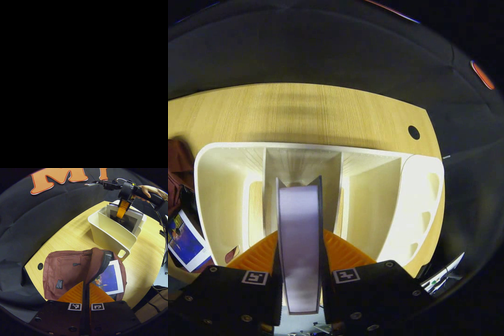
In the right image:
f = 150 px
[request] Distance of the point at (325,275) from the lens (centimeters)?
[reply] It's about 7.1cm away.
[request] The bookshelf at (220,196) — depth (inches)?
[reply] It's 6.7in away.
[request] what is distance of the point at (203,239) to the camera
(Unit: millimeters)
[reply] Estimated at 170mm.
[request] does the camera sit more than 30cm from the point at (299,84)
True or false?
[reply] true
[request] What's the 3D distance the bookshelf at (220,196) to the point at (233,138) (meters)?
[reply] Roughly 0.198m.
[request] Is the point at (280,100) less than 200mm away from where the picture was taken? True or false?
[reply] false
